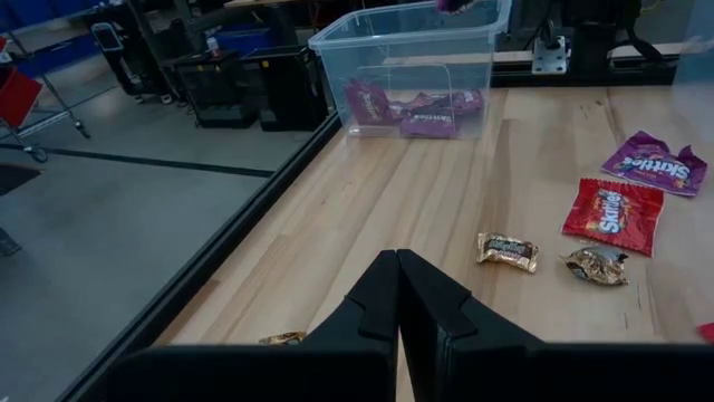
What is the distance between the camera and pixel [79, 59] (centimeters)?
I'd say 384.3 cm.
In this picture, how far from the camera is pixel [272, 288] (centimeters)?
Maybe 34.9 cm.
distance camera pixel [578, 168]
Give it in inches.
I'd estimate 16.2 in.
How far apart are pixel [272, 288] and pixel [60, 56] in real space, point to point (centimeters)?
I'd say 480.9 cm.
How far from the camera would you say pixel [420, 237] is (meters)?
Around 0.370 m.
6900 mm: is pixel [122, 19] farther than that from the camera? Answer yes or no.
No
